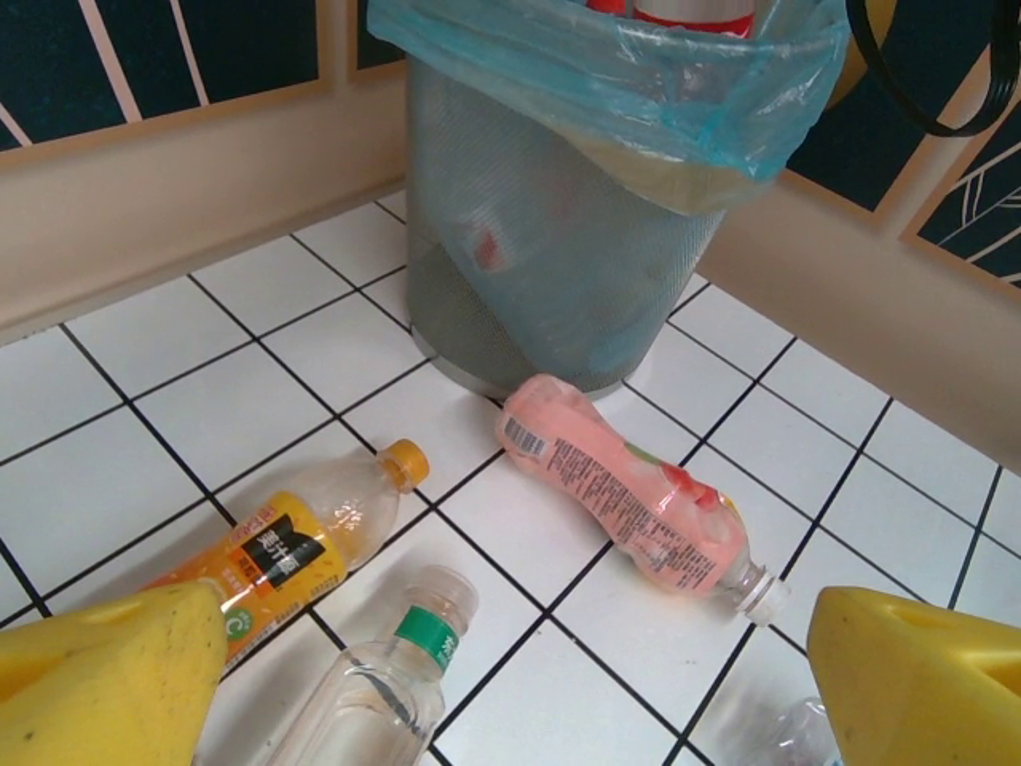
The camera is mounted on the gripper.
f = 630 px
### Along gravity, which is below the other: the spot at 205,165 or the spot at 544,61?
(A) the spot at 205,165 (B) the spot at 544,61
(A)

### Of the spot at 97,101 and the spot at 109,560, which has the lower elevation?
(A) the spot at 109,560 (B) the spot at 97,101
(A)

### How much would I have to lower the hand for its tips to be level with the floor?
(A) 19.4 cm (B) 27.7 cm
(B)

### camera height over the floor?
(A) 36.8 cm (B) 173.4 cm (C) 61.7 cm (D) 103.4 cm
(A)

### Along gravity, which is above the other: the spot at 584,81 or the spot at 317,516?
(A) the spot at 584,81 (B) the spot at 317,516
(A)

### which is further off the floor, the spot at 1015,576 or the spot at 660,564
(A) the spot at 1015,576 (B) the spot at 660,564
(B)

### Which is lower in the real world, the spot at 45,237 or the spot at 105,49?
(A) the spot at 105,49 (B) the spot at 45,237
(B)

